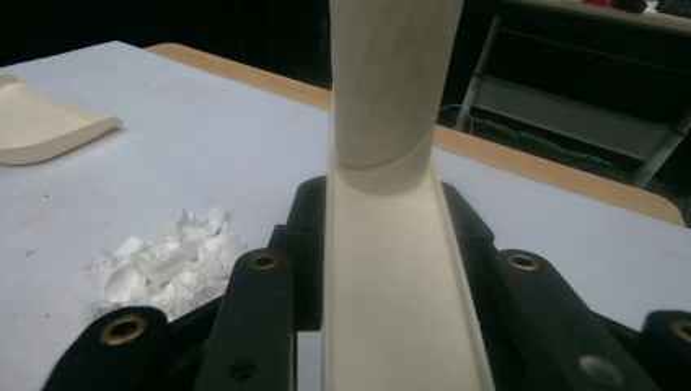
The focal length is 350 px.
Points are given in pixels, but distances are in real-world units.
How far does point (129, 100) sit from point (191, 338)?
0.44 m

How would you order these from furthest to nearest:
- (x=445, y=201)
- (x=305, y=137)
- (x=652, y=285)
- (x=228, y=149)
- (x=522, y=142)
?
(x=522, y=142) > (x=305, y=137) > (x=228, y=149) > (x=652, y=285) > (x=445, y=201)

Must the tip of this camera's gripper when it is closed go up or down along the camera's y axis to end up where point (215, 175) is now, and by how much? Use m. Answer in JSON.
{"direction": "up", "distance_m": 0.028}

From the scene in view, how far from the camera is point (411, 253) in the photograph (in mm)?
78

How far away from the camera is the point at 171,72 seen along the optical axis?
0.49m

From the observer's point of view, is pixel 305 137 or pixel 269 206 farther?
pixel 305 137

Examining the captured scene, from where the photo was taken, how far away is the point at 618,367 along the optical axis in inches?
1.93

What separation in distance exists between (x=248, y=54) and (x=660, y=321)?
1574 mm

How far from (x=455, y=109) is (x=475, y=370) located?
1.75m

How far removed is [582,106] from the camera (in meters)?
1.40

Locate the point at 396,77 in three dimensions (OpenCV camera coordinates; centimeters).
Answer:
(1.1, -2.5, 7.3)

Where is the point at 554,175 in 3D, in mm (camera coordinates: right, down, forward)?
(250, -25, 416)

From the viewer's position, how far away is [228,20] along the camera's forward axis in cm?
132.2

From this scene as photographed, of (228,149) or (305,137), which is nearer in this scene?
(228,149)

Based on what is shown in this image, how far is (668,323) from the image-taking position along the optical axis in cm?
6.0

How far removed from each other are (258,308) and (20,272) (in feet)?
0.83

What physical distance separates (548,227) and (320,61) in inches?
62.60

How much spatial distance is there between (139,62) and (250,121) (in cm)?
23.3

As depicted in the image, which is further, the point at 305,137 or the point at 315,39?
the point at 315,39

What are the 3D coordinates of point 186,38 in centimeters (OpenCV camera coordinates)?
(-55.6, -56.0, 124.3)

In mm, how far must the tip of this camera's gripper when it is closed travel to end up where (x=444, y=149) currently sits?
354

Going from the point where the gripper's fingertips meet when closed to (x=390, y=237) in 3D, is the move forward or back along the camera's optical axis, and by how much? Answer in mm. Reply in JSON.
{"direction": "back", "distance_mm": 31}

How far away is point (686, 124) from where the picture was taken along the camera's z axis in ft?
4.09

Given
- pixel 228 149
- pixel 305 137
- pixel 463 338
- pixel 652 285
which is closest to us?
pixel 463 338

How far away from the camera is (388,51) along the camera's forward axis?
6.9 centimetres

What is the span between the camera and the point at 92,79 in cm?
44.6

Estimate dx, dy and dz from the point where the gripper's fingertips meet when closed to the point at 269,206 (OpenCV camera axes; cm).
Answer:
(-7.1, 0.0, 18.4)
